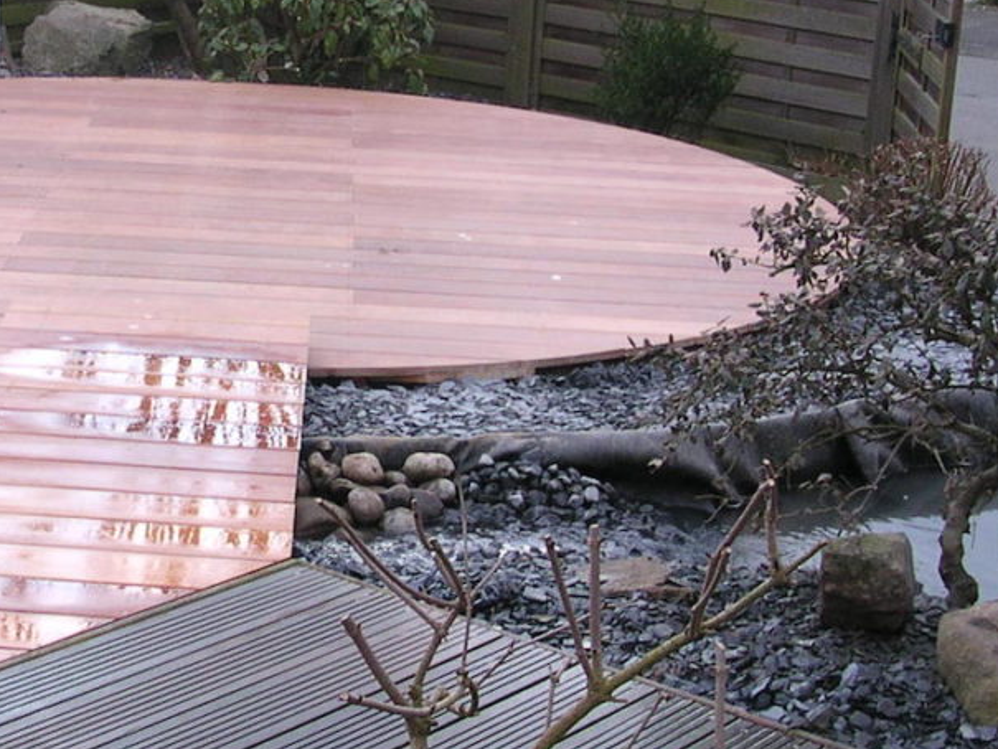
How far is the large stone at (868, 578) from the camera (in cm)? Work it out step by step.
Opposite edges: (870, 532), (870, 634)
Actual size ≈ 17.8 cm
Size in the image = 634 - 532 = 102 px
Focal length ≈ 2170 px
Depth = focal length × actual size / size in the image = 2170 × 17.8 / 102 = 378.7 cm
